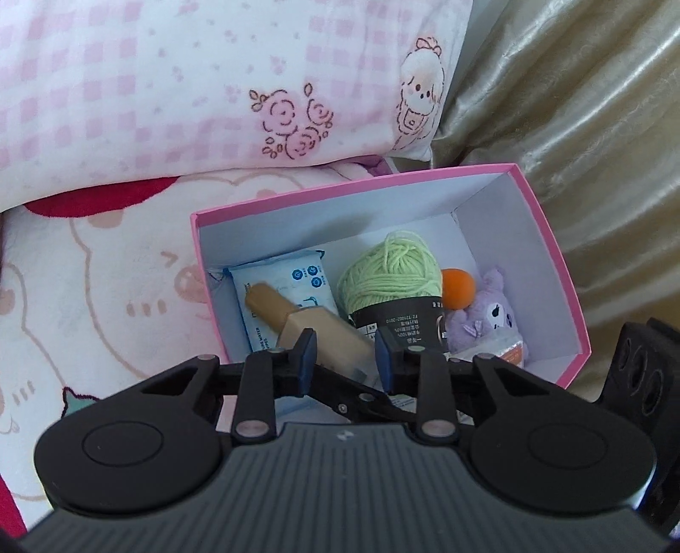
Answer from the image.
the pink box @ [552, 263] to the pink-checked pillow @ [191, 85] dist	35.1 cm
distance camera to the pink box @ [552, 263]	25.7 cm
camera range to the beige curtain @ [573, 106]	35.2 cm
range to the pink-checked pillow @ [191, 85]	19.7 cm
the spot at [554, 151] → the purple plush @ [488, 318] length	35.6 cm
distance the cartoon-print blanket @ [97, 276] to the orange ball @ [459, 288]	32.6 cm
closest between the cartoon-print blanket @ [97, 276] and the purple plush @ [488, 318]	The cartoon-print blanket
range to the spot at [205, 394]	7.5 cm
